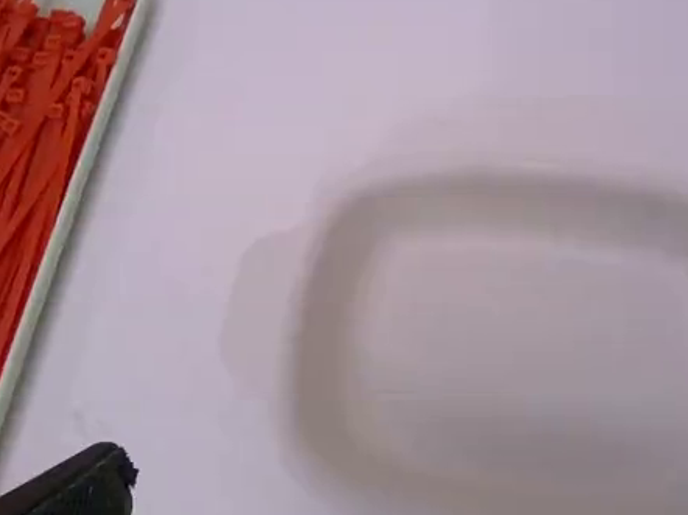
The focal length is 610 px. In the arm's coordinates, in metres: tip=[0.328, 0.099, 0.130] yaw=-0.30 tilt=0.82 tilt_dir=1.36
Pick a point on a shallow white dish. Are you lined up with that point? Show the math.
Shallow white dish: pixel (542, 339)
Where the gripper would land if lowered straight down: (465, 477)
Offset right in the picture ≈ 0.035 m
Offset up in the picture ≈ 0.056 m
Picture right, in the arm's axes = (cos(yaw), sin(yaw)) = (cos(-0.30), sin(-0.30)) = (0.955, -0.296)
Picture up, in the arm's axes = (-sin(yaw), cos(yaw)) = (0.296, 0.955)
Move = offset right × picture right + offset up × picture up = 0.035 × (0.955, -0.296) + 0.056 × (0.296, 0.955) = (0.050, 0.043) m
Target = tip + move = (0.328, 0.099) + (0.050, 0.043) = (0.378, 0.142) m
Length of the move = √(0.050² + 0.043²) = 0.066 m
Lined up (within 0.02 m)? 0.066 ≥ 0.02, so no
